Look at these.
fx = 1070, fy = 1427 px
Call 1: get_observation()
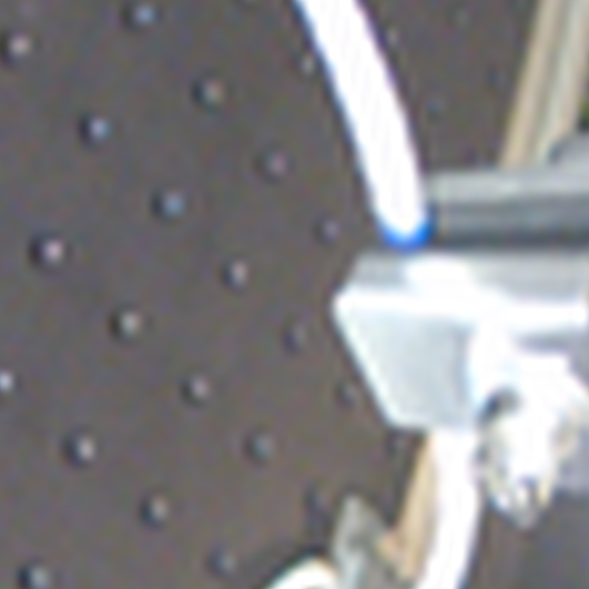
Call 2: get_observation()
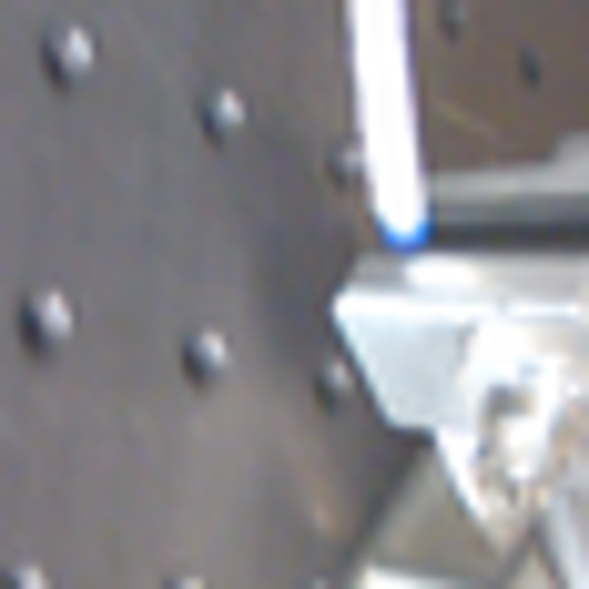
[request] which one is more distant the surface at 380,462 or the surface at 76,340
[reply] the surface at 380,462
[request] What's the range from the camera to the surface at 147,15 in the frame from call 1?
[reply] roughly 0.251 m
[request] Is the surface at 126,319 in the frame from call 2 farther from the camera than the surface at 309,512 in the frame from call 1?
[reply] no
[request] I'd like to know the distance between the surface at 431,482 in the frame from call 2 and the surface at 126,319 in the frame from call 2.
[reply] roughly 0.059 m
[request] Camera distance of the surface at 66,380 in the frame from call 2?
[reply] roughly 0.126 m
